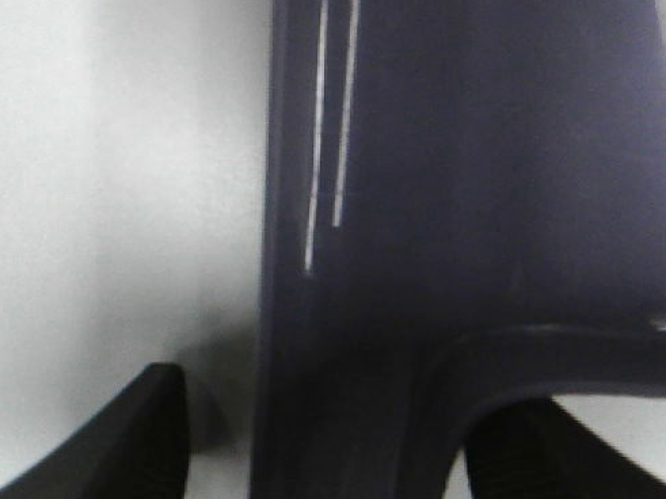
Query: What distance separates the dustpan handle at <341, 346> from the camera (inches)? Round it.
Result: 5in.
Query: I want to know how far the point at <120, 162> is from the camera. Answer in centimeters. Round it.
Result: 12cm.
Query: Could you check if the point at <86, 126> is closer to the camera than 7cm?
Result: No.
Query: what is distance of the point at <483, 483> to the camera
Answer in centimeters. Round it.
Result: 11cm.
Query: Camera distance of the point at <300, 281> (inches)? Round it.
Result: 5in.
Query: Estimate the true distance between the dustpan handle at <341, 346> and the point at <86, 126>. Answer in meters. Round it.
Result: 0.06m.
